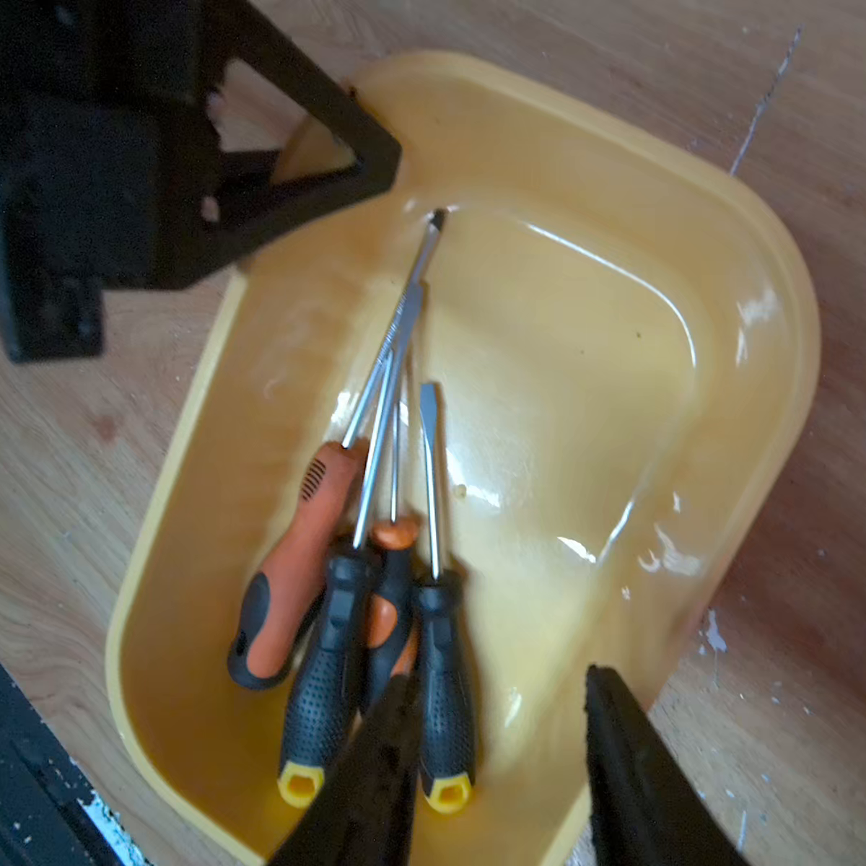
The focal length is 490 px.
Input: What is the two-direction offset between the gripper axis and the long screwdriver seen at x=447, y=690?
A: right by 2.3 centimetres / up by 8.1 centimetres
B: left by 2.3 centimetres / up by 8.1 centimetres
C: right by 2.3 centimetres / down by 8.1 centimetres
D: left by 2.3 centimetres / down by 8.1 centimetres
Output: D: left by 2.3 centimetres / down by 8.1 centimetres
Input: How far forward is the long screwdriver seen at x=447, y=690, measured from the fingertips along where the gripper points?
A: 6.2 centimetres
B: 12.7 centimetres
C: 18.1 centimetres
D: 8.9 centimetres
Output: A: 6.2 centimetres
